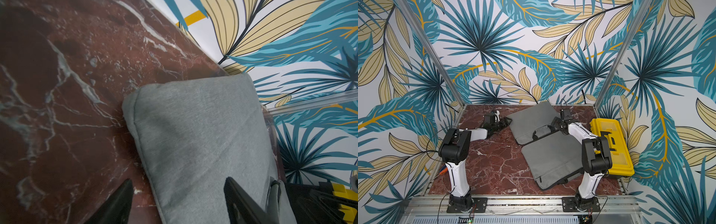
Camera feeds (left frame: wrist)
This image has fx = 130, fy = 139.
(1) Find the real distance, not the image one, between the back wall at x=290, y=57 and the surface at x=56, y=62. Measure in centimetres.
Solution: 49.2 centimetres
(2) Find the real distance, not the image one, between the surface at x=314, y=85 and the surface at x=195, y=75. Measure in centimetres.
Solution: 55.8 centimetres
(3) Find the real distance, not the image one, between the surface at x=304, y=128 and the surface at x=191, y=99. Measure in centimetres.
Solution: 74.7 centimetres
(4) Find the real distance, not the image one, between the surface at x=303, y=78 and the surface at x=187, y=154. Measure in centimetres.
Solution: 55.3 centimetres
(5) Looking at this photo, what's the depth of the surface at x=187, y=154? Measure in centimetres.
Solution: 12.6 centimetres
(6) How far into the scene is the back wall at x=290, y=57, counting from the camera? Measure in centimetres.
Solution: 35.0 centimetres
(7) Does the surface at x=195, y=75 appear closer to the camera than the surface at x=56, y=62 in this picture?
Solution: no
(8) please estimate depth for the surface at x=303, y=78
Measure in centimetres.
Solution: 44.0 centimetres
